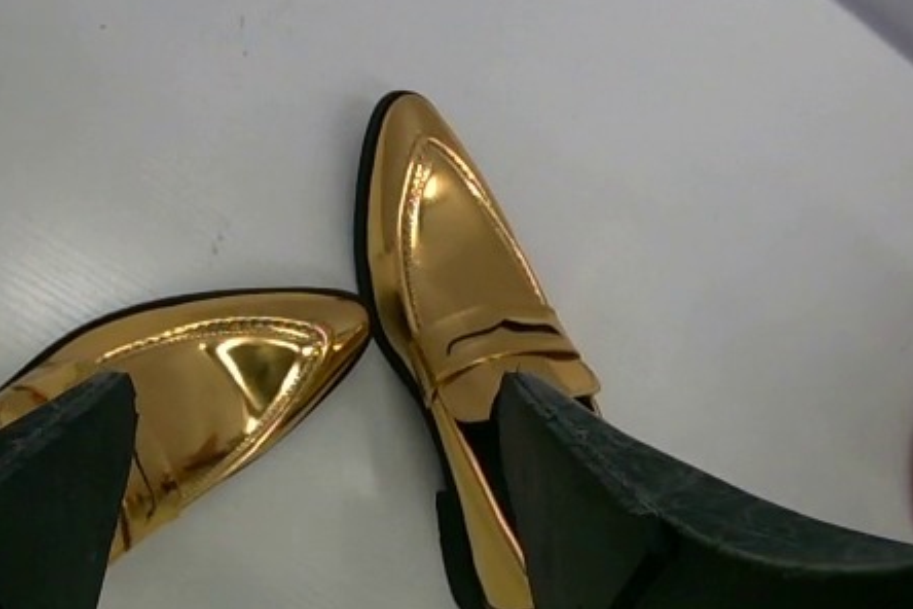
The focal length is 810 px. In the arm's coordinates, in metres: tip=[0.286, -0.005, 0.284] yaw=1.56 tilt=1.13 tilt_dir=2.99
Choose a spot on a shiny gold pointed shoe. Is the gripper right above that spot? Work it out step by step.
Shiny gold pointed shoe: at (449, 287)
Going straight down, the gripper lands at: (197, 443)
Offset right in the picture ≈ 0.119 m
Offset up in the picture ≈ 0.075 m
Picture right, in the arm's axes = (cos(yaw), sin(yaw)) = (cos(1.56), sin(1.56)) = (0.011, 1.000)
Picture up, in the arm's axes = (-sin(yaw), cos(yaw)) = (-1.000, 0.011)
Move = offset right × picture right + offset up × picture up = 0.119 × (0.011, 1.000) + 0.075 × (-1.000, 0.011) = (-0.074, 0.120) m
Goal = tip + move = (0.286, -0.005) + (-0.074, 0.120) = (0.212, 0.115) m
Distance to move = √((-0.074)² + 0.120²) = 0.141 m
Lined up (within 0.02 m)? 0.141 ≥ 0.02, so no
